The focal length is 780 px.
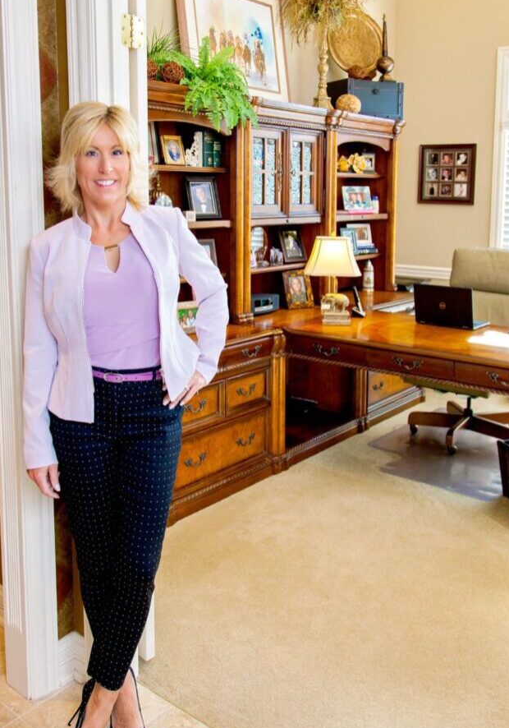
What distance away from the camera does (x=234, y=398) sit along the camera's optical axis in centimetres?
396

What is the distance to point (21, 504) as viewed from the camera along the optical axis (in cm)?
225

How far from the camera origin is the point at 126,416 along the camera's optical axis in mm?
1974

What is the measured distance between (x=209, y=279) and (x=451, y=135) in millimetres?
4440

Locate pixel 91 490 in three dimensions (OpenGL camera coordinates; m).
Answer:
(-0.42, -0.33, -2.00)

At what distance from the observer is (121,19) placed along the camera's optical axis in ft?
7.20

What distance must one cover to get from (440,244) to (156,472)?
470cm

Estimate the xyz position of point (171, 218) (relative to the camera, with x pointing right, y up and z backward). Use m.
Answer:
(-0.22, 0.39, -2.09)

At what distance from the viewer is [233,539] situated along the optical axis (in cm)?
351

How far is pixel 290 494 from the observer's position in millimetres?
4040

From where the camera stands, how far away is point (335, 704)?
238 cm

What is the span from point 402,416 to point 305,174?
182 cm

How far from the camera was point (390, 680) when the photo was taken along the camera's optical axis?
2506mm

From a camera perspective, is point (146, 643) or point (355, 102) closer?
point (146, 643)

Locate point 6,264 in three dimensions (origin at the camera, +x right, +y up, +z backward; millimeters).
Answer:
(-689, 277, -2164)

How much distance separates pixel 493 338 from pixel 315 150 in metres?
1.64

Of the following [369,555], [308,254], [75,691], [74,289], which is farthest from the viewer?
[308,254]

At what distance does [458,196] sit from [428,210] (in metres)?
0.27

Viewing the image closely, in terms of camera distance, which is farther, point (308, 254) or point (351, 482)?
point (308, 254)

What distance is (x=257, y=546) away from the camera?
3447mm

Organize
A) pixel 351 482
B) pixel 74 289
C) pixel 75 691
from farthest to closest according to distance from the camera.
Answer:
pixel 351 482, pixel 75 691, pixel 74 289

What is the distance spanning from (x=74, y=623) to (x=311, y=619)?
890 millimetres

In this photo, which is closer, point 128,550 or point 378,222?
point 128,550
